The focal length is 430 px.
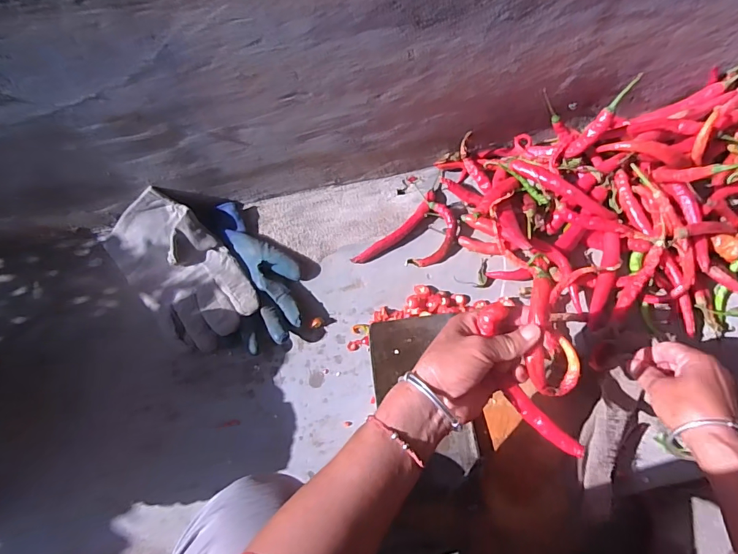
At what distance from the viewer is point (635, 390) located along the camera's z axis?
1.487ft

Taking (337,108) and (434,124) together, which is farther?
(434,124)

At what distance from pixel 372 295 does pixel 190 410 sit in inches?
10.33

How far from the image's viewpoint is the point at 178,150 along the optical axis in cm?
51.2

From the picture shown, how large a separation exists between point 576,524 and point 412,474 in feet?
0.781

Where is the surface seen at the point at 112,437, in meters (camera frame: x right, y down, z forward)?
(-0.310, 0.195, 0.520)

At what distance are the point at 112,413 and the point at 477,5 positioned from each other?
24.21 inches

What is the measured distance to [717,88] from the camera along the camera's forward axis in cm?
58.0

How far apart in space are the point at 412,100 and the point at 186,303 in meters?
0.381

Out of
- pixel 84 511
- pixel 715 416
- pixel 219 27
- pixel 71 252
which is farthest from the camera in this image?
pixel 71 252

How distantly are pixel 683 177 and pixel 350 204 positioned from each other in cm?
41.8

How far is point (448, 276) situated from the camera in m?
0.564

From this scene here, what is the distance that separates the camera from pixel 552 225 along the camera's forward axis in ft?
1.858

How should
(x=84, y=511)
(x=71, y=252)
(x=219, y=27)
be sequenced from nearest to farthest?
(x=219, y=27) → (x=84, y=511) → (x=71, y=252)

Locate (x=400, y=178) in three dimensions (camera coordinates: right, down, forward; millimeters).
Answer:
(46, -145, 629)

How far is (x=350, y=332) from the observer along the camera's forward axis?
54.3 centimetres

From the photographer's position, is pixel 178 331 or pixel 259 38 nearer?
pixel 259 38

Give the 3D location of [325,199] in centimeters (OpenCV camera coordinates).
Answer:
(-6.3, -11.2, 62.3)

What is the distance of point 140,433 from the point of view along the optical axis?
1.696ft

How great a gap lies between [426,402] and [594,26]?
1.471 ft

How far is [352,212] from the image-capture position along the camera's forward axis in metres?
0.613

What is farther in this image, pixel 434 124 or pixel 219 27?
pixel 434 124

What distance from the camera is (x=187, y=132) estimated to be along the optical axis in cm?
49.4
